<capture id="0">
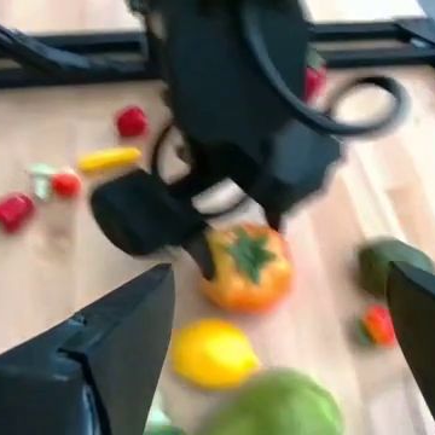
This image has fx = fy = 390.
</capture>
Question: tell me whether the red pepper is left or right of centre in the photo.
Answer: left

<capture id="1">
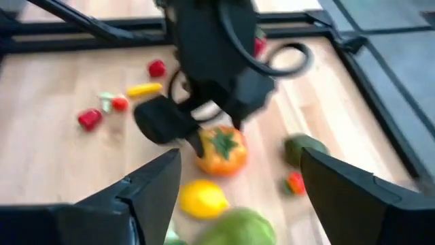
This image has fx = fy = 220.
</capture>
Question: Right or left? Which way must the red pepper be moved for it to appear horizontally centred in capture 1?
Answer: right

